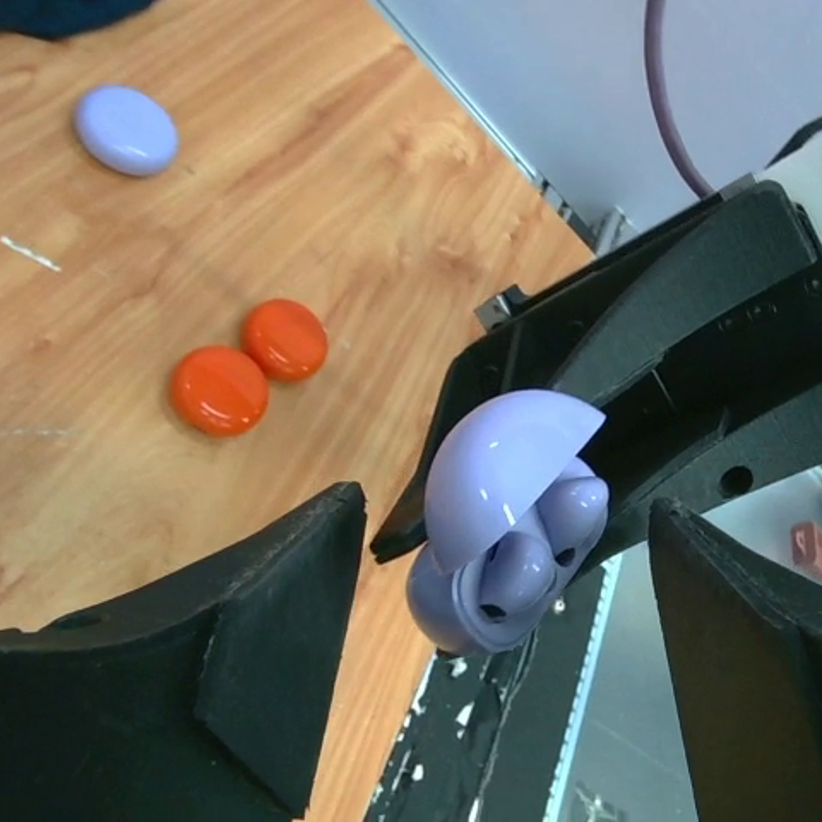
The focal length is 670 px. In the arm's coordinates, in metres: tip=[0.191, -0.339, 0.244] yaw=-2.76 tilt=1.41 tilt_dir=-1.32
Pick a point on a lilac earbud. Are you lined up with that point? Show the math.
Lilac earbud: at (514, 504)
Where the gripper would land if it went straight down: (500, 500)
Gap right in the picture ≈ -0.020 m (as if seen from straight overhead; perspective puts the point's pixel right of the landing spot)
Gap up in the picture ≈ -0.014 m
Picture right, in the arm's axes = (cos(yaw), sin(yaw)) = (cos(-2.76), sin(-2.76)) = (-0.928, -0.372)
Picture up, in the arm's axes = (-sin(yaw), cos(yaw)) = (0.372, -0.928)
Move = gap right × picture right + gap up × picture up = -0.020 × (-0.928, -0.372) + (-0.014) × (0.372, -0.928) = (0.013, 0.020) m
Goal = tip + move = (0.191, -0.339) + (0.013, 0.020) = (0.204, -0.319) m
Distance to move = √(0.013² + 0.020²) = 0.024 m
Lined up (within 0.02 m)? 0.024 ≥ 0.02, so no
